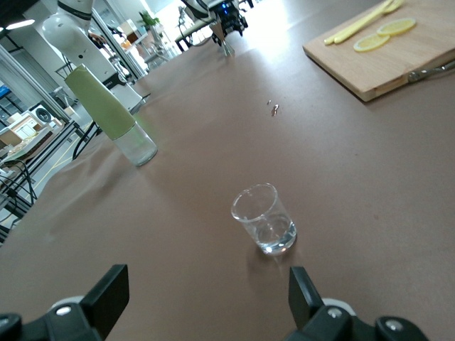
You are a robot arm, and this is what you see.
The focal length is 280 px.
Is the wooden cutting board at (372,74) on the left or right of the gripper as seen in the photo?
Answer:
right
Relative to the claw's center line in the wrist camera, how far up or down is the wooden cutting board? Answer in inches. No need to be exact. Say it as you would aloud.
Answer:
seven inches up
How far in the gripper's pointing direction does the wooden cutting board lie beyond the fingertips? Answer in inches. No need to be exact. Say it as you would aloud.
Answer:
ten inches
